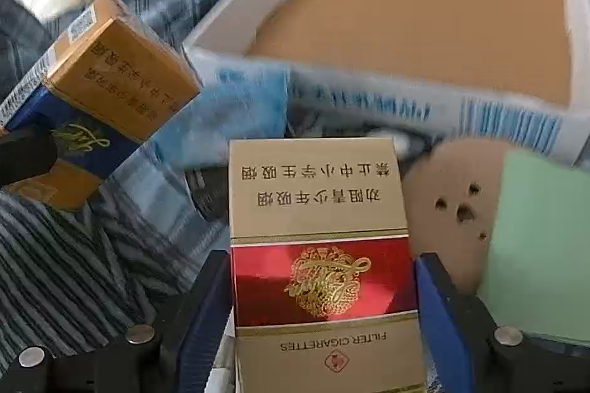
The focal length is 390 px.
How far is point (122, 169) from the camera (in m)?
0.248
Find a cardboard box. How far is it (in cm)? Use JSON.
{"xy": [326, 315], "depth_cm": 10.5}
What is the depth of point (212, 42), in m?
0.259
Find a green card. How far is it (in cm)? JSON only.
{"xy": [575, 269], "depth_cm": 11.9}
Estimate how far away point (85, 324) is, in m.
0.157
